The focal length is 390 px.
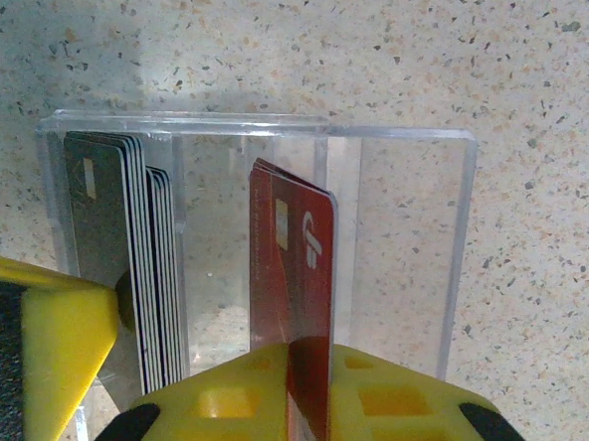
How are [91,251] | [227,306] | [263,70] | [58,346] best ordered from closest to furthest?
1. [58,346]
2. [91,251]
3. [263,70]
4. [227,306]

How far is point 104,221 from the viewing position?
0.345 feet

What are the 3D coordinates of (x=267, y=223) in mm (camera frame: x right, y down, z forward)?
(-7, 1, 99)

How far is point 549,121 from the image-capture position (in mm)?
153

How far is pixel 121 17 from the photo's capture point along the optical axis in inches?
5.00

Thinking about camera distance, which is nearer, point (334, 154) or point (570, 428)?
point (334, 154)

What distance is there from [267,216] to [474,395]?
0.193 ft

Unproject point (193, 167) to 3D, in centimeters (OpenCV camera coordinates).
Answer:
(-3.6, -1.9, 14.1)

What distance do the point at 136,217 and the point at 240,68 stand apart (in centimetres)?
6.7

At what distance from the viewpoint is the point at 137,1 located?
126mm

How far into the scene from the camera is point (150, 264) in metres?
0.104

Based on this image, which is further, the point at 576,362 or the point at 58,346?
the point at 576,362

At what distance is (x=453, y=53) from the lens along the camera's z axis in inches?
5.58

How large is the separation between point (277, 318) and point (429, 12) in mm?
119

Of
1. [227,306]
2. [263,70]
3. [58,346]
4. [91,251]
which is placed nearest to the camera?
[58,346]

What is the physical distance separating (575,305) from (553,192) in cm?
5.8

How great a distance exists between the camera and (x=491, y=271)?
0.549ft

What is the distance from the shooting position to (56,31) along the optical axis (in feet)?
0.413

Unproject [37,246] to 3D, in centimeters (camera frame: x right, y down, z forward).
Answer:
(-9.4, 1.0, 14.3)

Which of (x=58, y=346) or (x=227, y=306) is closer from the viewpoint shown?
(x=58, y=346)

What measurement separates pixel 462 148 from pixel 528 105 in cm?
3.1

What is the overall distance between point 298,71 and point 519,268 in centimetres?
12.6

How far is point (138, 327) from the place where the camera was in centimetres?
10.2
